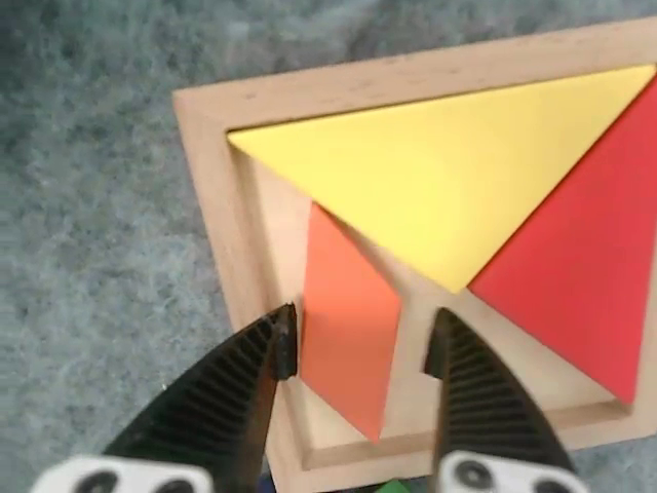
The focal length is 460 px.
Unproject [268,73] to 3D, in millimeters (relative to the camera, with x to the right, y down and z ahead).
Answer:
(-13, -41, 115)

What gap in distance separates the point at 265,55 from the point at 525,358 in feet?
0.39

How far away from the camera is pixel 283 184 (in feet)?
0.41

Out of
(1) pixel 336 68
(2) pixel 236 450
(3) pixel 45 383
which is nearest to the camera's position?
(2) pixel 236 450

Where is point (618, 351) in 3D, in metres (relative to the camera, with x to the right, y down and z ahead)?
(0.090, 0.033, 0.143)

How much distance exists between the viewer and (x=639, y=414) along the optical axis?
0.497 feet

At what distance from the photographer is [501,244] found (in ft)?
0.42

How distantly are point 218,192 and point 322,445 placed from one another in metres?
0.09

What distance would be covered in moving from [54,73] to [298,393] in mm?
112

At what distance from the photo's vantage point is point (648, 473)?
0.578ft

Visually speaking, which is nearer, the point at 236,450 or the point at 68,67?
the point at 236,450

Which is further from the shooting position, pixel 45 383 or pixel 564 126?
pixel 45 383

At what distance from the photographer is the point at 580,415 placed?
15.4cm

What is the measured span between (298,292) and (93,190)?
0.202 feet

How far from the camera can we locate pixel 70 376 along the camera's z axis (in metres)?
0.14

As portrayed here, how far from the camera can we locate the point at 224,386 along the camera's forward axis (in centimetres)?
9.6

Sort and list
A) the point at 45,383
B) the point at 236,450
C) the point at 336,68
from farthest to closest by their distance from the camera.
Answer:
the point at 45,383
the point at 336,68
the point at 236,450

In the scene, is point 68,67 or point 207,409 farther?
point 68,67

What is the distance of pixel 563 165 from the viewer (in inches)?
4.80

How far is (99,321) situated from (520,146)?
0.12m

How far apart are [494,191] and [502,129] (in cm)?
1.6

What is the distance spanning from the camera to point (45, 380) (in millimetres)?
141

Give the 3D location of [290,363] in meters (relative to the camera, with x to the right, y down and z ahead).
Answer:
(-0.008, 0.031, 0.118)
